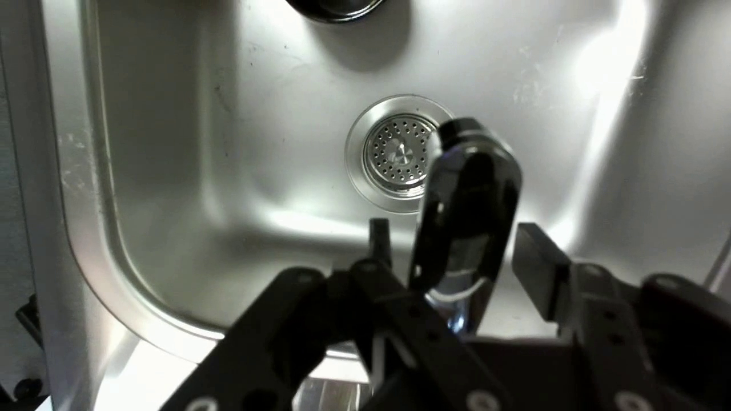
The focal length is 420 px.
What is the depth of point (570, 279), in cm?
12.1
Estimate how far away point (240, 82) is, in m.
0.40
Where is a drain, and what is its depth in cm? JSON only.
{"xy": [386, 147], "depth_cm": 42.6}
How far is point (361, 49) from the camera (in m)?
0.39
